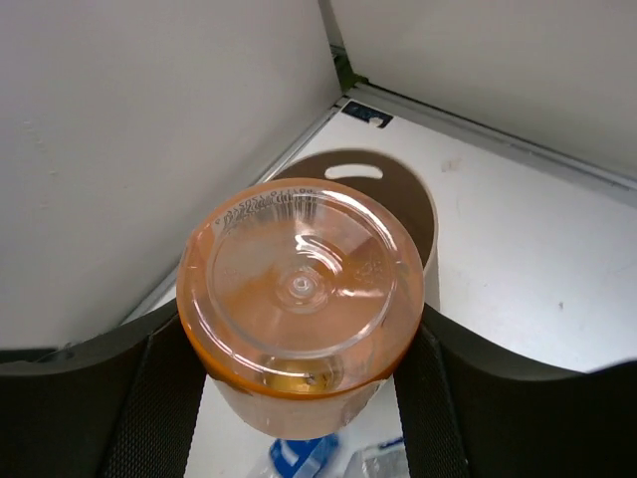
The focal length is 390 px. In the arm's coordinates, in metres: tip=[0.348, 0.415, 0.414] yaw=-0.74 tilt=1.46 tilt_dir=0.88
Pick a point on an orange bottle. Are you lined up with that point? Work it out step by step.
Orange bottle: pixel (299, 284)
Where the gripper would land if lowered straight down: (302, 288)
Error right in the picture: about 0.016 m
Error up in the picture: about -0.019 m
Picture right, in the arm's axes = (cos(yaw), sin(yaw)) = (cos(-0.74), sin(-0.74)) = (0.738, -0.674)
Picture up, in the arm's axes = (-sin(yaw), cos(yaw)) = (0.674, 0.738)
Move = error right * picture right + error up * picture up = 0.016 * (0.738, -0.674) + (-0.019) * (0.674, 0.738) = (-0.001, -0.025) m
Goal = tip + move = (0.348, 0.415) + (-0.001, -0.025) = (0.347, 0.390) m
Length of the move = sqrt((-0.001)^2 + (-0.025)^2) = 0.025 m
Lined up (within 0.02 m)? 0.025 >= 0.02, so no
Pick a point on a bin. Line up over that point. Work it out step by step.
Bin: pixel (410, 194)
Where the gripper would land if lowered straight down: (302, 288)
Error right in the picture: about 0.035 m
Error up in the picture: about 0.170 m
Picture right, in the arm's axes = (cos(yaw), sin(yaw)) = (cos(-0.74), sin(-0.74)) = (0.738, -0.674)
Picture up, in the arm's axes = (-sin(yaw), cos(yaw)) = (0.674, 0.738)
Move = error right * picture right + error up * picture up = 0.035 * (0.738, -0.674) + 0.170 * (0.674, 0.738) = (0.140, 0.102) m
Goal = tip + move = (0.348, 0.415) + (0.140, 0.102) = (0.488, 0.517) m
Length of the move = sqrt(0.140^2 + 0.102^2) = 0.173 m
Lined up before the move (within 0.02 m)? 0.173 >= 0.02, so no
